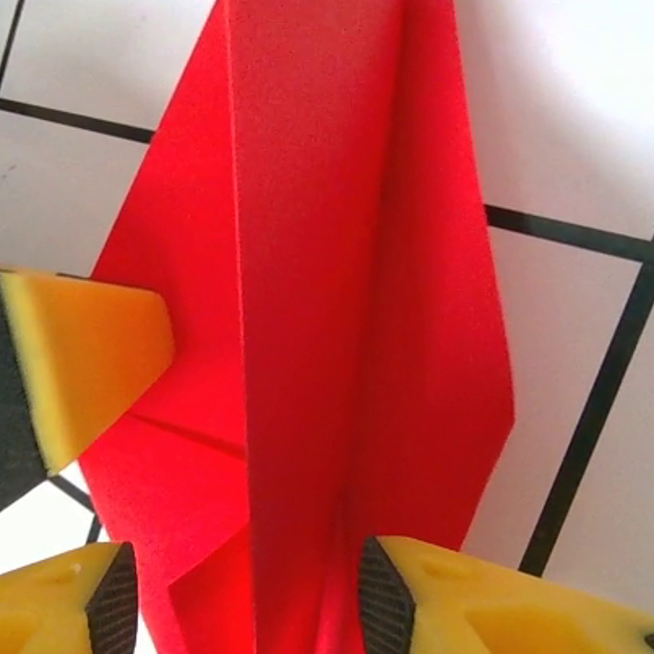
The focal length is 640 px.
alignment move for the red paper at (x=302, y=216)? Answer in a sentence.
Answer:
I'd say 0.3 inches right and 1.7 inches up.
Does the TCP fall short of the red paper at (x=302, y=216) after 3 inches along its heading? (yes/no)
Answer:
No
